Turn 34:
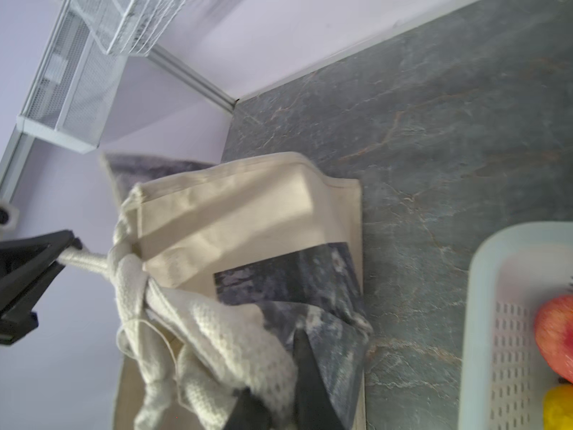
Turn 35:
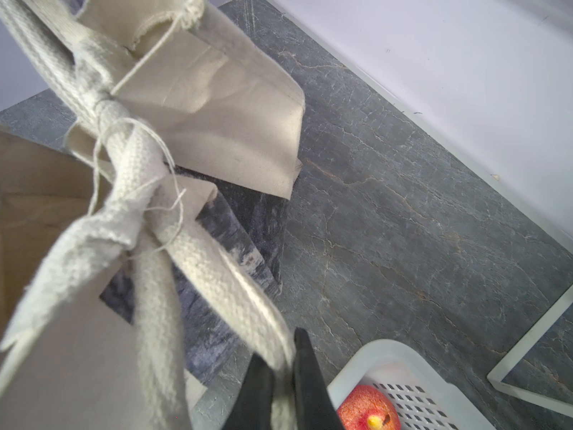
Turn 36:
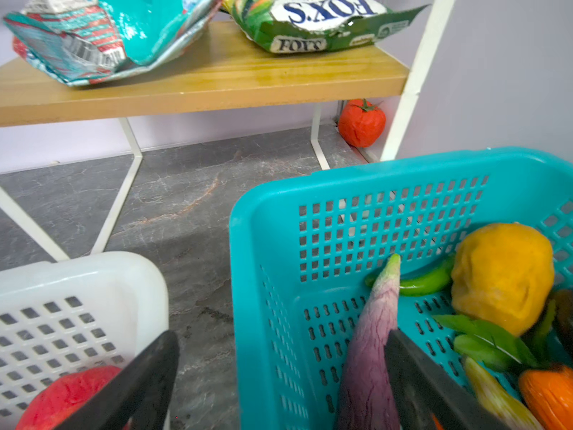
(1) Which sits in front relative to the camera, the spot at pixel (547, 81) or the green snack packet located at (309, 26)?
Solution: The green snack packet located at (309, 26)
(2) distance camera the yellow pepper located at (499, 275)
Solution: 17 centimeters
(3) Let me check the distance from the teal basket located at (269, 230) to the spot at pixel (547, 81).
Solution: 26 centimeters
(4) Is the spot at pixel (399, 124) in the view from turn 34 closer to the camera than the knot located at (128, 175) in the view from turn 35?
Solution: No
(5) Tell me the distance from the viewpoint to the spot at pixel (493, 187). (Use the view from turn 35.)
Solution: 38 centimeters
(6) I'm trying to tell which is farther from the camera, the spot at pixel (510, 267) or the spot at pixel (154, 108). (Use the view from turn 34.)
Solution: The spot at pixel (154, 108)
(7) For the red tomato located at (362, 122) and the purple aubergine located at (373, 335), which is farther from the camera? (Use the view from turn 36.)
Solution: The red tomato
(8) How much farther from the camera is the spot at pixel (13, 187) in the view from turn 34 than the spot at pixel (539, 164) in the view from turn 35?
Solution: 9 centimeters
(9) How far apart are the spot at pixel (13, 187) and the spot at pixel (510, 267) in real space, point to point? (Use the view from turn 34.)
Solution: 72 centimeters
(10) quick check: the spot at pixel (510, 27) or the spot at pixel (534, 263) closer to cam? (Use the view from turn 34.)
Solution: The spot at pixel (534, 263)
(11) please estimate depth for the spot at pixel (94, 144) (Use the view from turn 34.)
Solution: 41 centimeters
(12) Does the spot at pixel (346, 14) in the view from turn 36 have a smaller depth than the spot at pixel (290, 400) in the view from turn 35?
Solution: No
